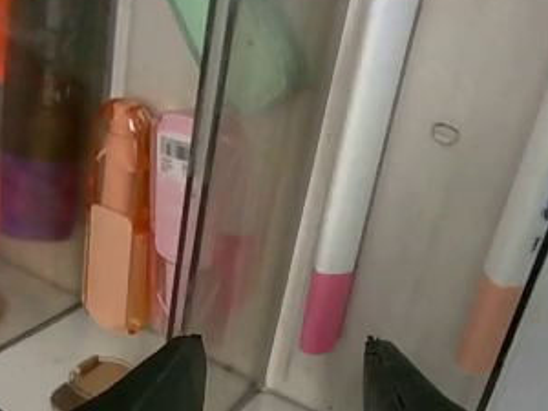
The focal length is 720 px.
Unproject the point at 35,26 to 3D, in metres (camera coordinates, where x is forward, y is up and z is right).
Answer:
(0.237, 0.057, -0.076)

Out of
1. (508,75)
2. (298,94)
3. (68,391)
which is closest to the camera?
(508,75)

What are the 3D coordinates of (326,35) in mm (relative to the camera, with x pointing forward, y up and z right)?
(206, 48, 15)

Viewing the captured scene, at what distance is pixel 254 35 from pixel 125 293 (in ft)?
0.34

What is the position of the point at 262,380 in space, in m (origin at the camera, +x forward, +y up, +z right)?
(0.253, -0.063, -0.004)

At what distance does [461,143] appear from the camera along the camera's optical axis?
19.6 cm

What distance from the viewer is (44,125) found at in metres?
0.25

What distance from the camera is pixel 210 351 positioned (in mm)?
248

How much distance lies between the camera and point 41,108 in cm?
24.6

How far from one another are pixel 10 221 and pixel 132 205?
0.05 meters

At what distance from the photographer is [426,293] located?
0.21 meters

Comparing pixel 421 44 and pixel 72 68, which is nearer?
pixel 421 44

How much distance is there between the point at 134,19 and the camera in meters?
0.23

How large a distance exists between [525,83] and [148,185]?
0.12m

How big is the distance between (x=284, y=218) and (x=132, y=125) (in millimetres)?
58

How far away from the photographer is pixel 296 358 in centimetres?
24.4

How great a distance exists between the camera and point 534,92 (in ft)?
0.60

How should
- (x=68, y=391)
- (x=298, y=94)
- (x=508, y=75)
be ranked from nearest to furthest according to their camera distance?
(x=508, y=75), (x=298, y=94), (x=68, y=391)

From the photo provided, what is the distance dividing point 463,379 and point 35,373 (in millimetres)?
142

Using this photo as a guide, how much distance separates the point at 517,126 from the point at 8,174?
6.76 inches

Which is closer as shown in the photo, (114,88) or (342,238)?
(342,238)

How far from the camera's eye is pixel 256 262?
23.7 centimetres

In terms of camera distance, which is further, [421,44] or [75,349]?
[75,349]
